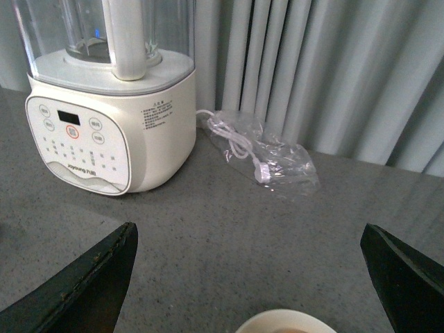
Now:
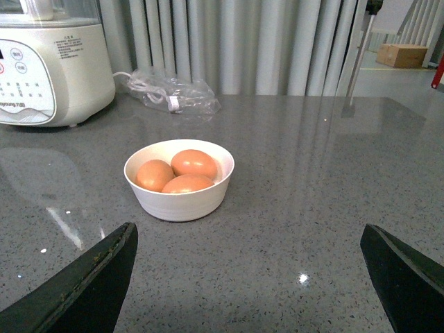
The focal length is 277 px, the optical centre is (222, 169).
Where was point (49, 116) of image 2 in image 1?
[121, 190]
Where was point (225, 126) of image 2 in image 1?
[328, 229]
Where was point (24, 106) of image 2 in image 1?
[95, 175]
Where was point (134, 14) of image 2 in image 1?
[233, 48]
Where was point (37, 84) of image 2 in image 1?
[112, 158]
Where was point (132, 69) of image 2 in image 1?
[215, 106]
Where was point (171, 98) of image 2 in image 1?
[261, 164]
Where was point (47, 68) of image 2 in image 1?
[127, 143]
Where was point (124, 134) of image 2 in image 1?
[202, 222]
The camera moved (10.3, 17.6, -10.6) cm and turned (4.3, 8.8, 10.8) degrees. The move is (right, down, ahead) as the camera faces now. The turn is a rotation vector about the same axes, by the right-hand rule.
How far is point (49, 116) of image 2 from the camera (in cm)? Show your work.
In image 1: (121, 190)
Lens distortion: small
Corrected for the turn = (121, 190) rotated by (-4.3, -8.8, -10.8) degrees = (77, 238)
Shift in y = 238 - 116 = 122 px
Pixels from centre = 238 - 169 = 69 px
Depth = (focal length · move down - pixels from centre · move ahead) / shift = (277 · 17.6 - 69 · (-10.6)) / 122 = (4875.2 - (-731.4)) / 122 = 5606.6 / 122 = 46.0 cm
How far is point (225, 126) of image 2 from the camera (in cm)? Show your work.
In image 1: (328, 229)
Lens distortion: small
Corrected for the turn = (328, 229) rotated by (-4.3, -8.8, -10.8) degrees = (294, 231)
Shift in y = 231 - 126 = 105 px
Pixels from centre = 231 - 169 = 62 px
Depth = (focal length · move down - pixels from centre · move ahead) / shift = (277 · 17.6 - 62 · (-10.6)) / 105 = (4875.2 - (-657.2)) / 105 = 5532.4 / 105 = 52.7 cm
